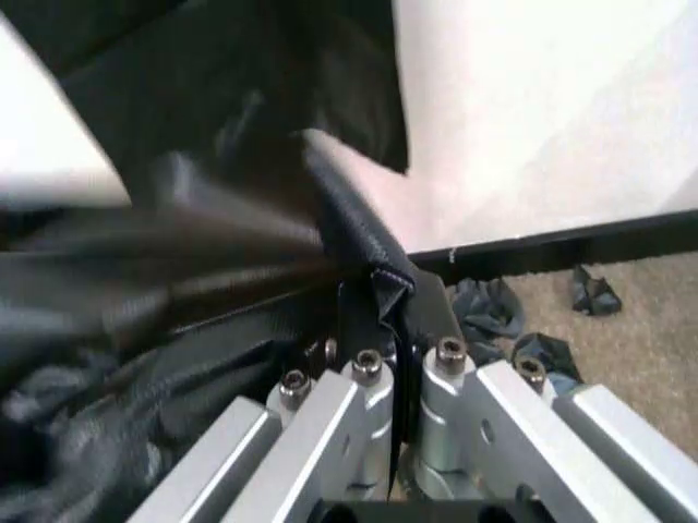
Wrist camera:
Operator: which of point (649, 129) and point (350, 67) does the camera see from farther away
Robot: Point (649, 129) lies farther out.
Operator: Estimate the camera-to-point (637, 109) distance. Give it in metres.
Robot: Estimated at 0.31 m.
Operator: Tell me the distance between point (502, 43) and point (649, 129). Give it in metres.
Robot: I'd say 0.16 m.
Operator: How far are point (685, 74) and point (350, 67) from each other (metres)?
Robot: About 0.28 m.
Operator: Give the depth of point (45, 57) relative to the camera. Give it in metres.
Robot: Approximately 0.26 m.
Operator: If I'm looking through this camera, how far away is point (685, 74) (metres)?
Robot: Roughly 0.29 m.
